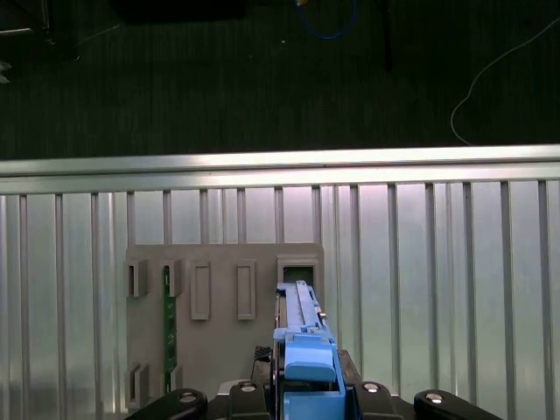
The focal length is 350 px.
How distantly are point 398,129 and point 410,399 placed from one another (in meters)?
0.997

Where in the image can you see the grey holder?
(220, 297)

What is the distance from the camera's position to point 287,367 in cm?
11.2

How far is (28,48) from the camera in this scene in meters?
1.212

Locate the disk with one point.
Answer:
[304, 341]

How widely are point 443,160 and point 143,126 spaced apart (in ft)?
3.586

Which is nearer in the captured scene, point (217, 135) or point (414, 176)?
point (414, 176)

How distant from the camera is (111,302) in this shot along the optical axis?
0.368 meters

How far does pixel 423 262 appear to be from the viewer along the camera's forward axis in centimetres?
36.4

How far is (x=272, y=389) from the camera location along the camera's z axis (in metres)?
0.112

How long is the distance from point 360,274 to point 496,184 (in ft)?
0.567

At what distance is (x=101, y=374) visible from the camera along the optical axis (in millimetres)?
368

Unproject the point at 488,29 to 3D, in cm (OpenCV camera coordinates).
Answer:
(72.4, -64.4, 119.0)

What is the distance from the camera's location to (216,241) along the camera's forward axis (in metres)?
0.366

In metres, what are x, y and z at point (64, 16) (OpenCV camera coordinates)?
(-0.764, -0.701, 1.209)

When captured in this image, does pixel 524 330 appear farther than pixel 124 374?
Yes

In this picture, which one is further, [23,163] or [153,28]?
[153,28]

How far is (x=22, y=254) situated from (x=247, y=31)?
42.70 inches

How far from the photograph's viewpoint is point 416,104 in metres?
1.188
